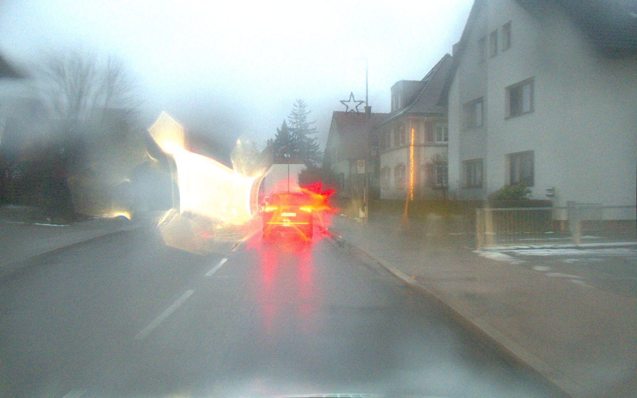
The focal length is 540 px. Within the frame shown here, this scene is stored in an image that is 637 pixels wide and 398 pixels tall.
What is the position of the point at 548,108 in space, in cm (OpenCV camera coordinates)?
(852, -316, 2028)

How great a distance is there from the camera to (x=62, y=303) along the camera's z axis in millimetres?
7711

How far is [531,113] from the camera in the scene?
21505 millimetres

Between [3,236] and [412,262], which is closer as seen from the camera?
[412,262]

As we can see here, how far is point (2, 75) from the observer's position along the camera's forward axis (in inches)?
1177

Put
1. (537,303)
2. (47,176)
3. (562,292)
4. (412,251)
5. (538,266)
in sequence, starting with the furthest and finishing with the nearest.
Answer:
1. (47,176)
2. (412,251)
3. (538,266)
4. (562,292)
5. (537,303)

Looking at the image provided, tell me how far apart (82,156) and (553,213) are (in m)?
30.6

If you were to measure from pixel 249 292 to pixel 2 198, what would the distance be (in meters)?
22.4

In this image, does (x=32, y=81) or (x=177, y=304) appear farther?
(x=32, y=81)

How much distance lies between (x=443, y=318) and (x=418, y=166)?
97.9 feet

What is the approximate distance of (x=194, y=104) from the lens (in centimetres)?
2306

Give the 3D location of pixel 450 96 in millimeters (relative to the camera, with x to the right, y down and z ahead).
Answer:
(6977, -5222, 29427)

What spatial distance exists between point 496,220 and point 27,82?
98.1 ft

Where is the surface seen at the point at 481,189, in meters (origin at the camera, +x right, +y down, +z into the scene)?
(7.63, -0.30, 25.90)

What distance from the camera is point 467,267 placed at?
35.6ft

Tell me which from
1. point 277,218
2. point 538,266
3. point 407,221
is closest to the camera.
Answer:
point 538,266

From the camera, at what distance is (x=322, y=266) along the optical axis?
11.7 meters

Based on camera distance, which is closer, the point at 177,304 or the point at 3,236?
the point at 177,304

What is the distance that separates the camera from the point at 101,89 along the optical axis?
37987 millimetres

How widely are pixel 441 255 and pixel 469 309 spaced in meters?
6.38

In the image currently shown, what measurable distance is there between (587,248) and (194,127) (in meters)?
16.0

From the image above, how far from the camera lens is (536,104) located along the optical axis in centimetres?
2097

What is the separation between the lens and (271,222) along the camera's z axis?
719 inches
